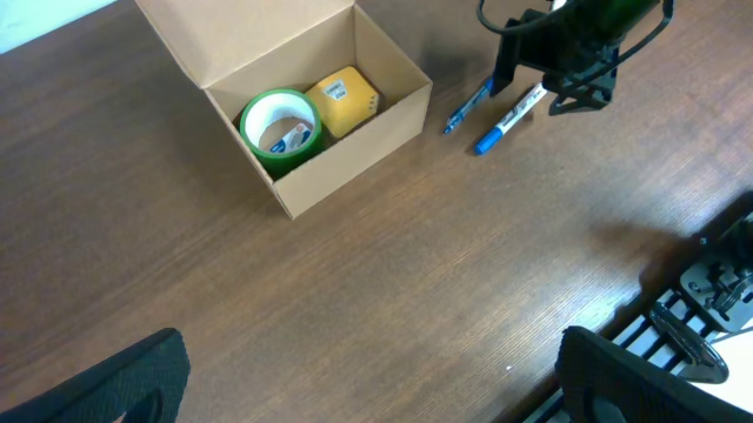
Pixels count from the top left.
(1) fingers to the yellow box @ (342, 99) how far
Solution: Approximately 41.8 cm
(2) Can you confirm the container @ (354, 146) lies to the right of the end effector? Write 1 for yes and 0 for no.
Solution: 0
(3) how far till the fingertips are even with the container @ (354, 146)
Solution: Approximately 30.3 cm
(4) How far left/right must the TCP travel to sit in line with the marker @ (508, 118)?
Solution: 16.2 cm right
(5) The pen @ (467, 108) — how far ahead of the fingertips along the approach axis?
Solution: Approximately 41.8 cm
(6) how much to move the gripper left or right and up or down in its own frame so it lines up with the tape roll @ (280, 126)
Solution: 12.0 cm left and 4.1 cm down
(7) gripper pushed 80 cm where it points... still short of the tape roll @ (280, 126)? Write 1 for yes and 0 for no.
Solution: 0
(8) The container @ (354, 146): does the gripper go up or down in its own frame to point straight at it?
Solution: Down
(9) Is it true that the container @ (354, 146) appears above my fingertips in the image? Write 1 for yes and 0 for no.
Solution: 1
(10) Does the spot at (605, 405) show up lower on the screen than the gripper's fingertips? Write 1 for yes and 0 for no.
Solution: 1
